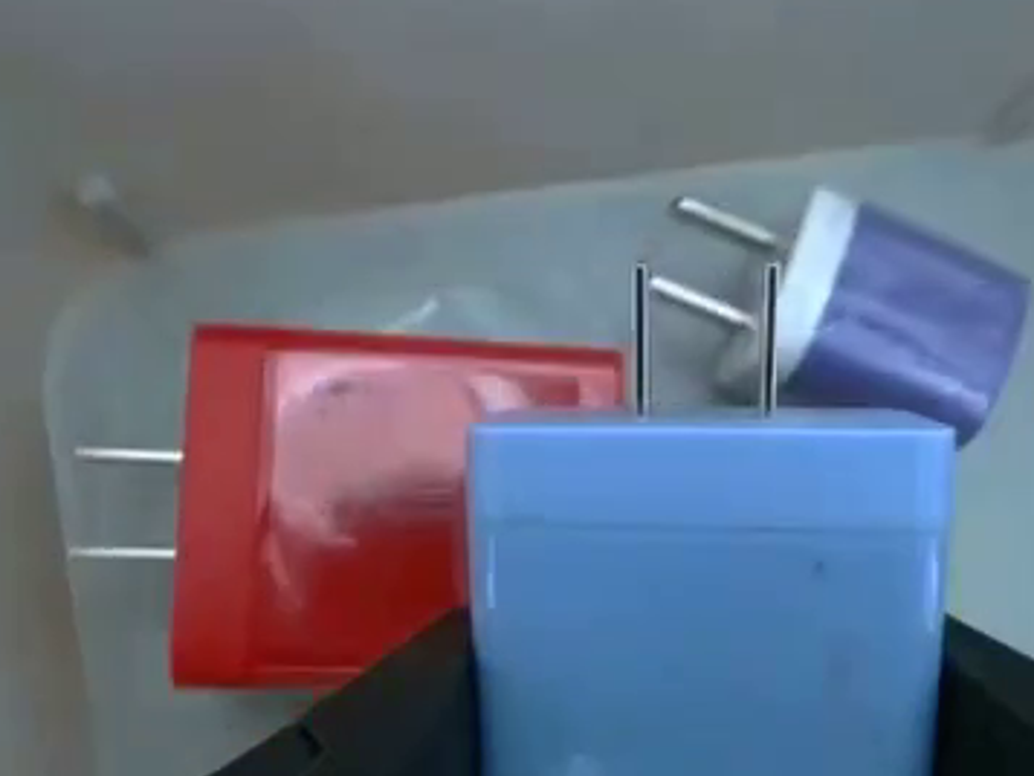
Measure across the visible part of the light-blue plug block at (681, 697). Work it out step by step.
Actual size: about 4.1 cm
Endpoints: (482, 697), (934, 697)
Size in pixels = 934 - 482 = 452 px
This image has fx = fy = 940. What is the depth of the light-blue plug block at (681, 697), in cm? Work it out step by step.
Depth = focal length * actual size / size in pixels = 940 * 4.1 / 452 = 8.5 cm
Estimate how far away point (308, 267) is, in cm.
15.0
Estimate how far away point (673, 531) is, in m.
0.08
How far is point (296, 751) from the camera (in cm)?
6.9
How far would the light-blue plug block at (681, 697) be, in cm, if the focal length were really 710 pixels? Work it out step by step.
Depth = focal length * actual size / size in pixels = 710 * 4.1 / 452 = 6.4 cm
